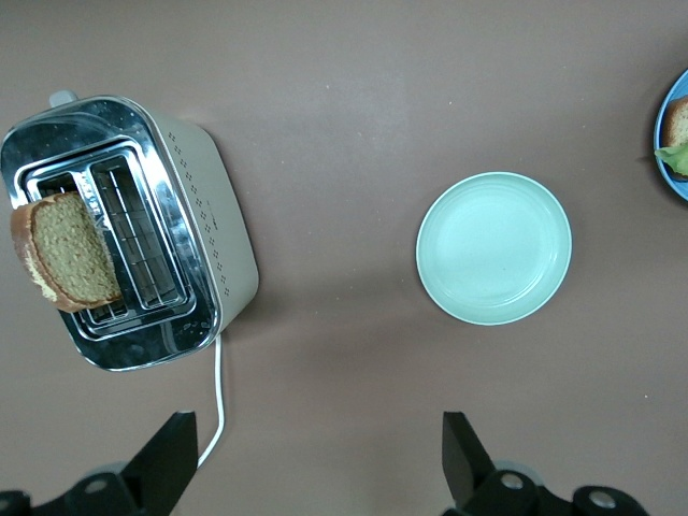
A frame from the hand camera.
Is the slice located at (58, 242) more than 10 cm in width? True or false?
false
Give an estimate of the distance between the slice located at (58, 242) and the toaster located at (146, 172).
Estimated: 9.5 cm.
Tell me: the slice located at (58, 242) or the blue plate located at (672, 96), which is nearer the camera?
It's the slice.
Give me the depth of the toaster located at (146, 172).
That's 36.7 cm.
